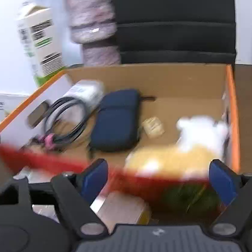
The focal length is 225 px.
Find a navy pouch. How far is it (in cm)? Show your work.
Location: (118, 119)
Opposite edges: (95, 118), (139, 122)
Size in the image = √((139 − 95)² + (122 − 118)²) = 44 px
Real size ≈ 6.7 cm
Depth = focal length × real size / size in the image = 225 × 6.7 / 44 = 34.3 cm
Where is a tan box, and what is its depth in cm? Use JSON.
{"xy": [122, 209], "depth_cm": 19.7}
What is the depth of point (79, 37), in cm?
47.0
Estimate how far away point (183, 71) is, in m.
0.369
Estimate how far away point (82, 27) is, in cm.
45.5
